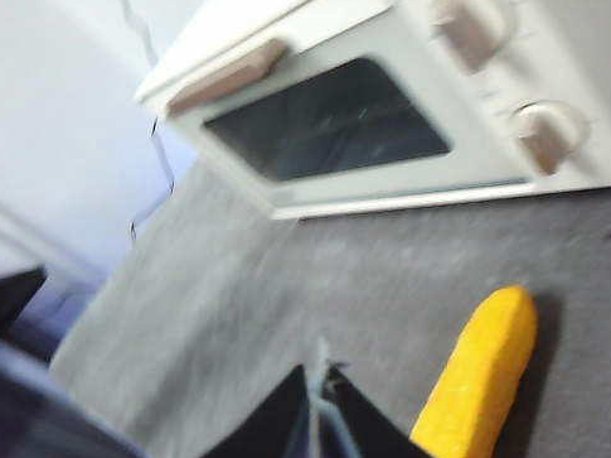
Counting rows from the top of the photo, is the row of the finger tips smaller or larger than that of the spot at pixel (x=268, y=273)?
The row number is larger for the finger tips.
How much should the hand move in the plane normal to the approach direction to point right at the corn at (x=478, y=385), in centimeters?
In the gripper frame, pointing the fingers straight at the corn at (x=478, y=385) calls for a shift of 8cm right and 9cm down.
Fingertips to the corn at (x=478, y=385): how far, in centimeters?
The gap between the jaw tips and the corn at (x=478, y=385) is about 18cm.
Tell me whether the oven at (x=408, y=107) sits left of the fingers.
nope
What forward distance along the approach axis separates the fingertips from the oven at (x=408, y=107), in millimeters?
The forward distance from the fingertips along the gripper's pointing direction to the oven at (x=408, y=107) is 226mm.
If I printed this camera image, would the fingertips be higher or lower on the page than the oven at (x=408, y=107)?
The fingertips are lower in the camera image.
